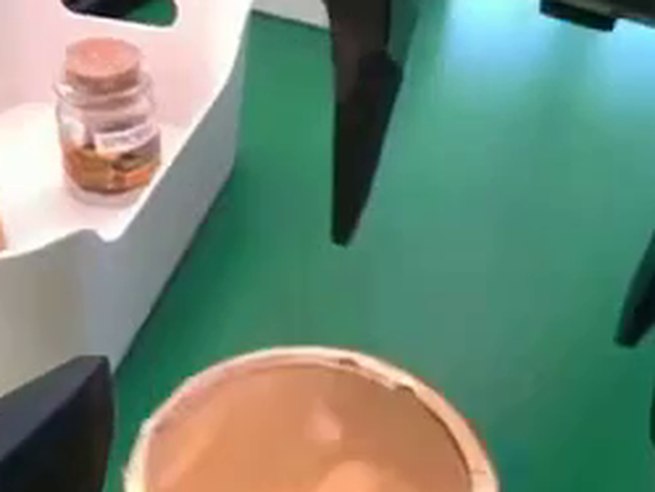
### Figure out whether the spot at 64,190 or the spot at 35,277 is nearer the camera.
the spot at 35,277

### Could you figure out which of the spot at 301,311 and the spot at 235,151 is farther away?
the spot at 235,151

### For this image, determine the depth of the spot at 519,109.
approximately 45 centimetres

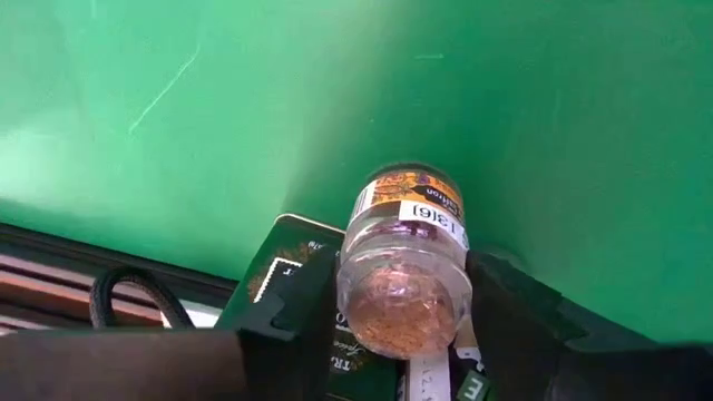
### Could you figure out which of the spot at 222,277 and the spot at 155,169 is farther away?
the spot at 222,277

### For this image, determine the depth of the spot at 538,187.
approximately 14 centimetres

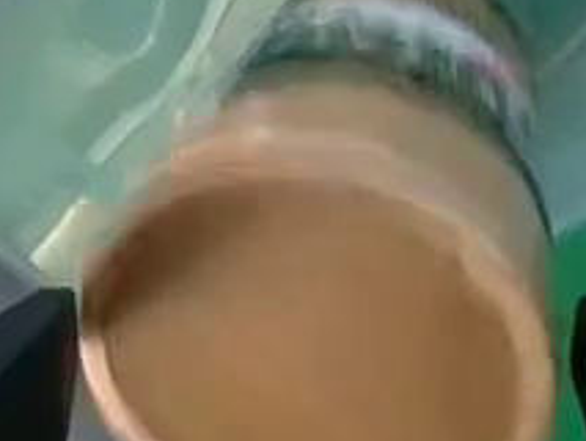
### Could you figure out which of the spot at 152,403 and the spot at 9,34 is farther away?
the spot at 9,34

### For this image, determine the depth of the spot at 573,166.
approximately 21 centimetres

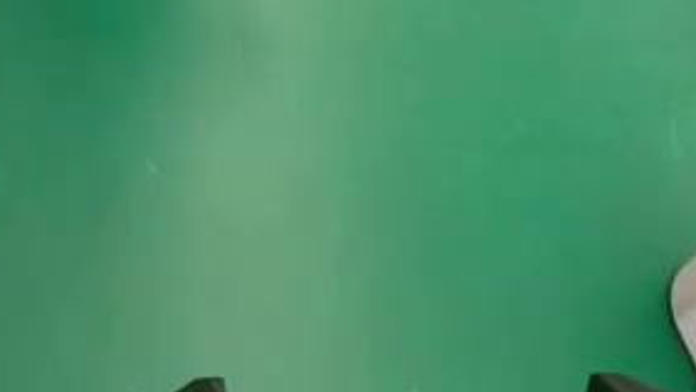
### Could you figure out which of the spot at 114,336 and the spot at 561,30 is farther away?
the spot at 561,30

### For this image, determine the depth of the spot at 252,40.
approximately 31 centimetres

